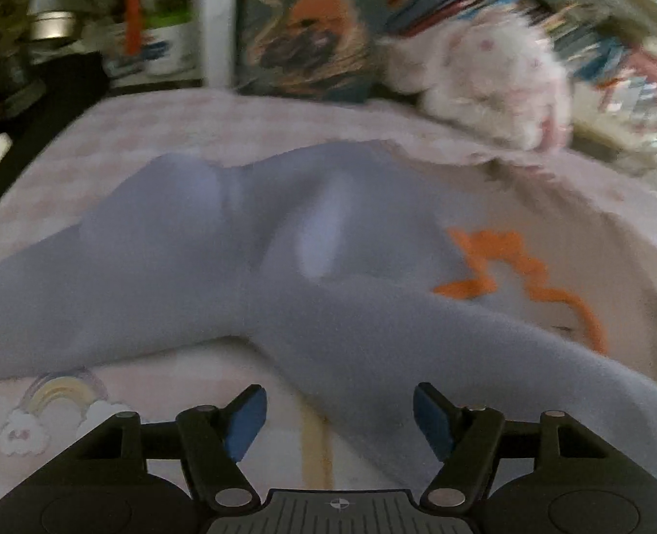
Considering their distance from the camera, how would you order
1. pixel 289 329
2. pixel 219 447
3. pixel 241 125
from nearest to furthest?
pixel 219 447 < pixel 289 329 < pixel 241 125

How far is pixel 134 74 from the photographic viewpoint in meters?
0.462

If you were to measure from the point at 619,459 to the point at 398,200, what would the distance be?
0.242 m

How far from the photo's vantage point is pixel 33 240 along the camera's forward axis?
0.740ft

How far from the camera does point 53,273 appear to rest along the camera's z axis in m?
0.206

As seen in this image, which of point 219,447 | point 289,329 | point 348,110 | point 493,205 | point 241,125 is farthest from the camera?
point 348,110

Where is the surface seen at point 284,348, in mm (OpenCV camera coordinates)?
(-23, 41, 182)

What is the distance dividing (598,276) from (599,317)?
0.051 m

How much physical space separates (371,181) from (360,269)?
0.095 metres

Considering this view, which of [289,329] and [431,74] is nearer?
[289,329]

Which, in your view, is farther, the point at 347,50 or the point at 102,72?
the point at 102,72

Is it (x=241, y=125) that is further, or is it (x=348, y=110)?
(x=348, y=110)

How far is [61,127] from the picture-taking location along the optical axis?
34.9cm

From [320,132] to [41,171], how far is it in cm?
30.9

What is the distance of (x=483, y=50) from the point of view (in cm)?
34.9

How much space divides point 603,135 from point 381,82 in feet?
1.332

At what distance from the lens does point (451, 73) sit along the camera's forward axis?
0.382m

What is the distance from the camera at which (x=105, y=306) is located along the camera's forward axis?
190 millimetres

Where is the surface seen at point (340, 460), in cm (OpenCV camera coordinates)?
(0.5, 9.0, 15.2)

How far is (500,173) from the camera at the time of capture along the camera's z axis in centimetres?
33.9

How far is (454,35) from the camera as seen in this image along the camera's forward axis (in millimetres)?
360

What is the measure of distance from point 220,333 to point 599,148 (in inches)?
25.97

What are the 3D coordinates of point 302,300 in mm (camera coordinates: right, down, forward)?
(-14, 17, 189)
